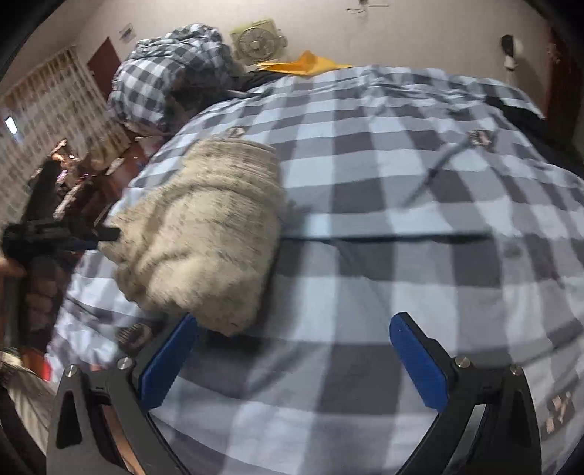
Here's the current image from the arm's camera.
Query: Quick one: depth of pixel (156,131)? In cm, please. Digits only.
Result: 125.0
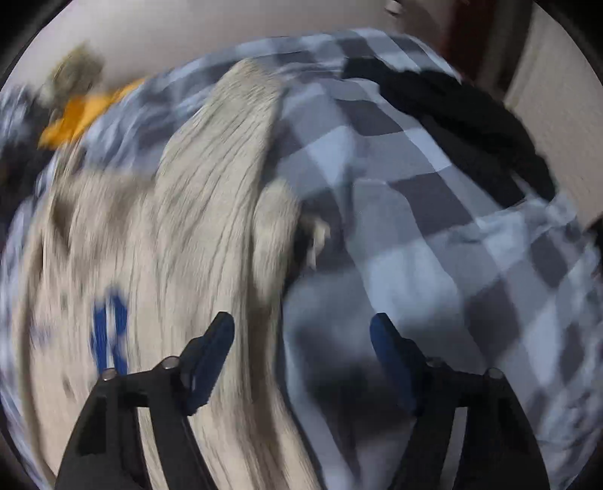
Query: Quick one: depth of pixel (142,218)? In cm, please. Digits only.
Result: 16.9
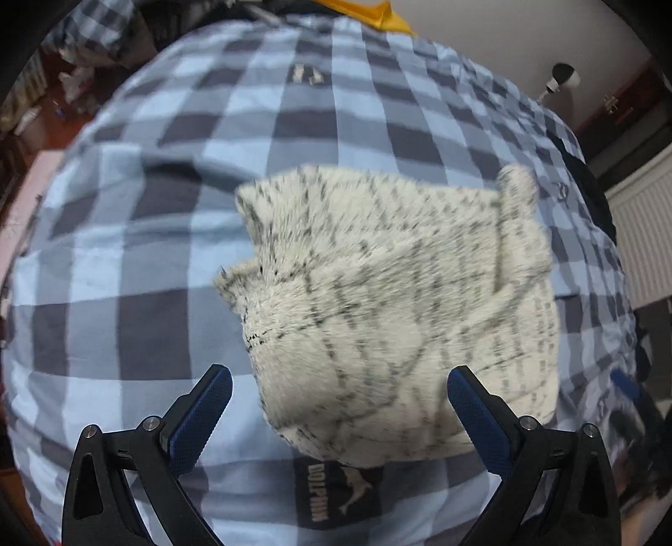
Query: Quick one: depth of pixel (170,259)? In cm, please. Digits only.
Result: 19.5
